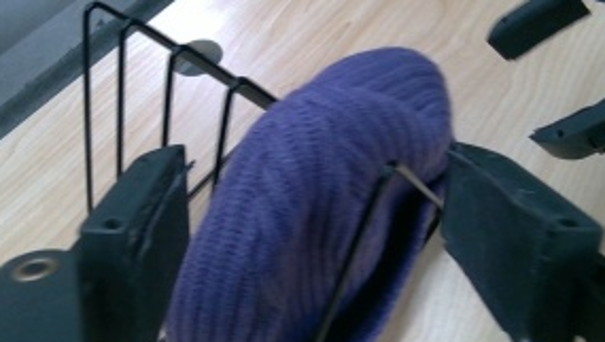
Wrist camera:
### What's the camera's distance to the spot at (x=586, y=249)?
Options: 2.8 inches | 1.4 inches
2.8 inches

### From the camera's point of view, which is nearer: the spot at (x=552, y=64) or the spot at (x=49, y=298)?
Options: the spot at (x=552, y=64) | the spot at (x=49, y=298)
the spot at (x=49, y=298)

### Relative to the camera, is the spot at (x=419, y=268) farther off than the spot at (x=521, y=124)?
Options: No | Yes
No

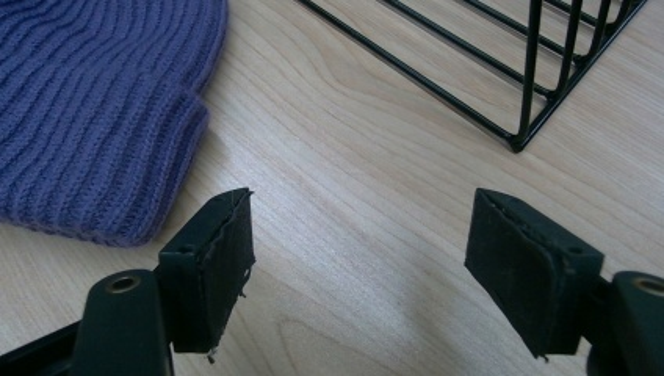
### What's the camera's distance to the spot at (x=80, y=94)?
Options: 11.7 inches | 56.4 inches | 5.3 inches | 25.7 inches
5.3 inches

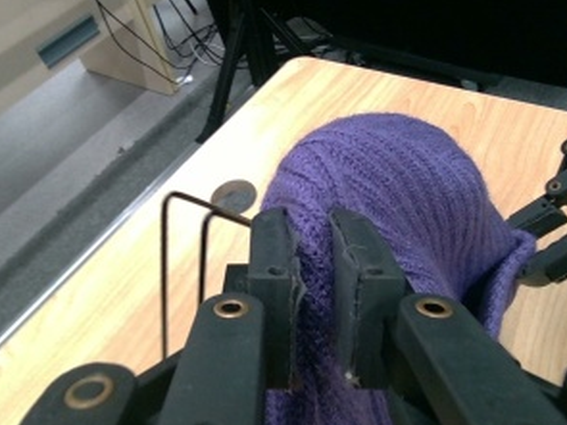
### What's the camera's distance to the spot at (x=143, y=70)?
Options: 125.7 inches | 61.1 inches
61.1 inches

